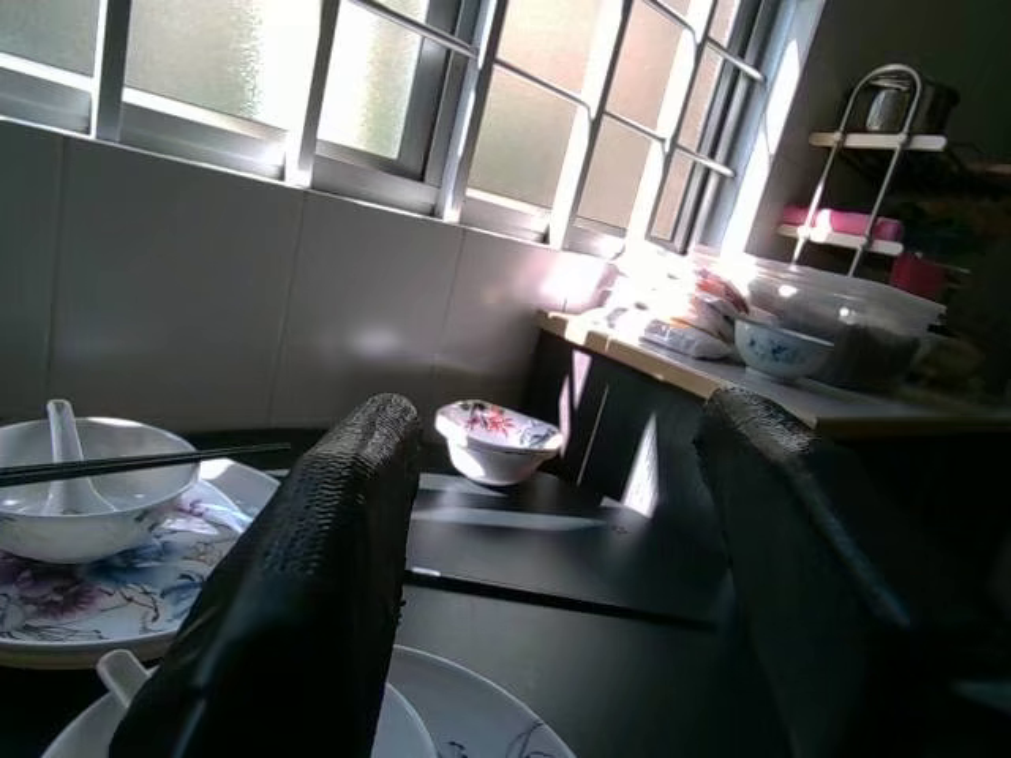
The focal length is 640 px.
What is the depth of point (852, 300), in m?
0.867
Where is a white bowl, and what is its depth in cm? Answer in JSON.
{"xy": [781, 354], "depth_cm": 74.9}
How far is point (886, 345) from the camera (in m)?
0.888
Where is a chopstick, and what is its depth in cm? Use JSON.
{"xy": [43, 472], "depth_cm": 36.5}
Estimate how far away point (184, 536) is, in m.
0.436
